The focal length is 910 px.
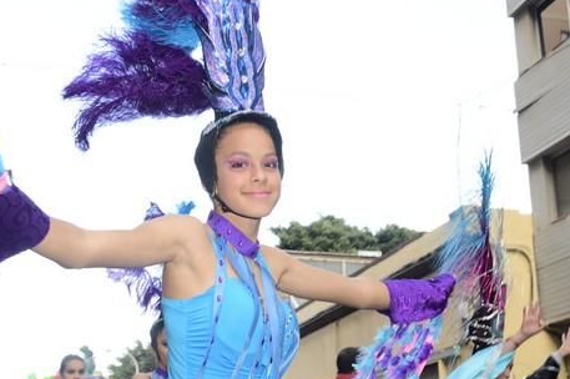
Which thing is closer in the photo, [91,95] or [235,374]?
[235,374]

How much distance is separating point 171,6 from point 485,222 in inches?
90.4

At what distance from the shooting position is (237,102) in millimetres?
2834

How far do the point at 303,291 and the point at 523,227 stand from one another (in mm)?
11146

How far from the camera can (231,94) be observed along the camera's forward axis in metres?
2.85

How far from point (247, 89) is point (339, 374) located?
264cm

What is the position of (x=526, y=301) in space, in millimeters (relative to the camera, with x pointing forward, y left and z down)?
(13167, -3473, 1606)

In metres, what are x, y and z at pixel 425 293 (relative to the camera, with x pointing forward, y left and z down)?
(3.16, -0.49, 0.36)

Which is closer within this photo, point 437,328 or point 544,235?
point 437,328

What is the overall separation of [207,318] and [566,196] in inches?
457

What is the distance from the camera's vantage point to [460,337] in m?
4.69

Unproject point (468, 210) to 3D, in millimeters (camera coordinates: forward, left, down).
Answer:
(4697, -940, 106)

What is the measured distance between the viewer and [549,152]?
13.5 m

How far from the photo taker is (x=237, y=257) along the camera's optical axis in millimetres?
2587

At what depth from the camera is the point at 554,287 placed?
41.8ft

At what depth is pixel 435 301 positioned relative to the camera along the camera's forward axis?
3.18m

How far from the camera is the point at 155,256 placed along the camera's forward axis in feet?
7.85

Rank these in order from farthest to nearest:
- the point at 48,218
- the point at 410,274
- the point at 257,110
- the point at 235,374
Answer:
1. the point at 410,274
2. the point at 257,110
3. the point at 235,374
4. the point at 48,218

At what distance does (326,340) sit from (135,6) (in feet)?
56.9

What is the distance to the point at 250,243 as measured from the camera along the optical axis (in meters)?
2.64

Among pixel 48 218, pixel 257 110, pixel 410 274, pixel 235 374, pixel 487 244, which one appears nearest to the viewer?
pixel 48 218

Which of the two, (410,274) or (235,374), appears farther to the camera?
(410,274)

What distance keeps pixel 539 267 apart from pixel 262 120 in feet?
36.8
